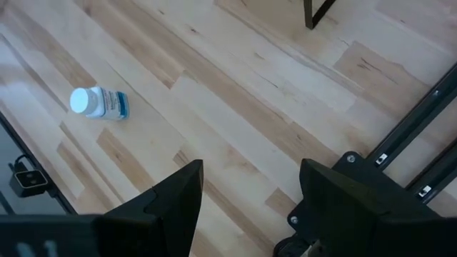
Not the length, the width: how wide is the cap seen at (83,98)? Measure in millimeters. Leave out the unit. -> 42
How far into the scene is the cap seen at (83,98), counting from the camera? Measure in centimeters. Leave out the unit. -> 34.8
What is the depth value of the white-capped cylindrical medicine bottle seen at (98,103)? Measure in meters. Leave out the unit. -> 0.363
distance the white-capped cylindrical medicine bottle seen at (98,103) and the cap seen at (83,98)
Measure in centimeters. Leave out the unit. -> 2.2
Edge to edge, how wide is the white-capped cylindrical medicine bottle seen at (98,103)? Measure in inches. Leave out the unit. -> 1.9
